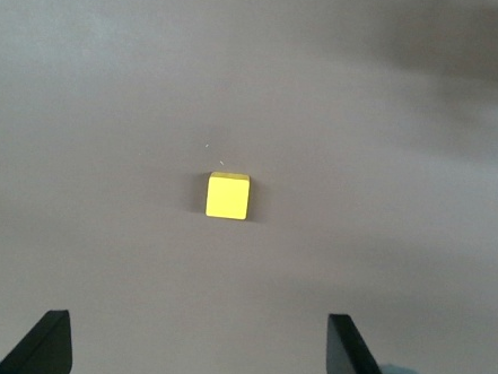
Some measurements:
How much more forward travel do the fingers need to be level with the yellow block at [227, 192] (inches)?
I'd say 14.7 inches.
